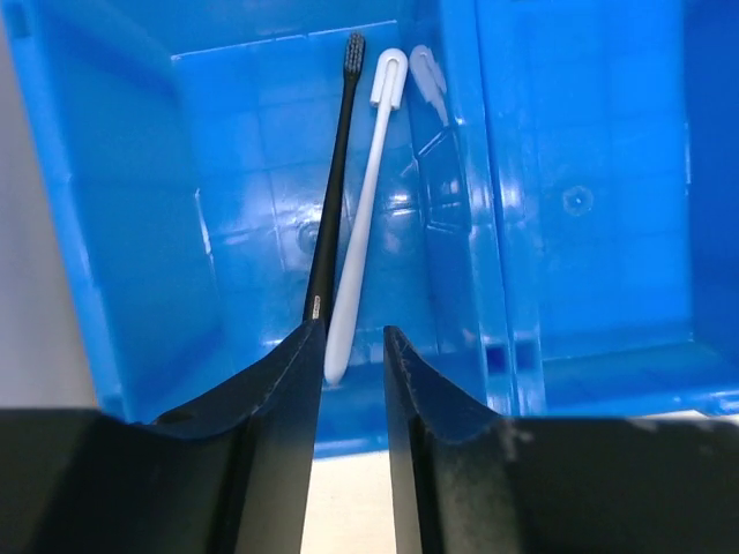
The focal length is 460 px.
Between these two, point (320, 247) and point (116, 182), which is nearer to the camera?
point (116, 182)

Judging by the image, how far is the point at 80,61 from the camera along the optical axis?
0.550 feet

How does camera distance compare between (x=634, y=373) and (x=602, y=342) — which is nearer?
(x=634, y=373)

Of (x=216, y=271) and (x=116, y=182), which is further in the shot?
(x=216, y=271)

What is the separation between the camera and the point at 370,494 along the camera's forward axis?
11.49 inches

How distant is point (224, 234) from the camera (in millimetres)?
265

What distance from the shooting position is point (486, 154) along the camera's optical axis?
150 mm

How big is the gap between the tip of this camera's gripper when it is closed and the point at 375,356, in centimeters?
12.9

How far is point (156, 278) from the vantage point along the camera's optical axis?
0.20 metres

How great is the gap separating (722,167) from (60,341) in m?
0.38

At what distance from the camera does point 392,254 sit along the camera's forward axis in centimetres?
26.6

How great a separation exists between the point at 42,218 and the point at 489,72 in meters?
0.25

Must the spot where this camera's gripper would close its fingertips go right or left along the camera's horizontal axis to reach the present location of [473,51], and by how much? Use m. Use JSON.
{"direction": "right", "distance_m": 0.039}

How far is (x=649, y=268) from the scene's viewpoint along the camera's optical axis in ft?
0.86

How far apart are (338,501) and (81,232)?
0.23 meters

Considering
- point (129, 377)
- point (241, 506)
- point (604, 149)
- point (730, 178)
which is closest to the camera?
point (241, 506)

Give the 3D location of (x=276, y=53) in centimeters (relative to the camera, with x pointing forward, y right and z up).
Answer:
(24.8, -5.0, 12.6)

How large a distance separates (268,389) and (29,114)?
0.445 ft

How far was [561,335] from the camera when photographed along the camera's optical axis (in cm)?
27.2

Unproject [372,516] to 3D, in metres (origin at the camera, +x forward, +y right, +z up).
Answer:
(0.294, 0.003, -0.153)

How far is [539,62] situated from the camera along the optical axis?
0.25 meters

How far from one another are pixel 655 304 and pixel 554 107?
13.0 centimetres

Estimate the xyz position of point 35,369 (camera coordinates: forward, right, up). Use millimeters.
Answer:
(259, -191, -51)

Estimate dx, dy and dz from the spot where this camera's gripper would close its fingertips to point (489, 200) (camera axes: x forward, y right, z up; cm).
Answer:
(0.3, 4.6, 4.5)

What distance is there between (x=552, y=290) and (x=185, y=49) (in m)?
0.25

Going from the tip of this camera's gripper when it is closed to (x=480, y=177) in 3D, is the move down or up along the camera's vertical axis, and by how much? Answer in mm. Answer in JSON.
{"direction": "up", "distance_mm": 52}

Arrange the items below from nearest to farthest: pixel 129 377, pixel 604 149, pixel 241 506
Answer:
pixel 241 506
pixel 129 377
pixel 604 149
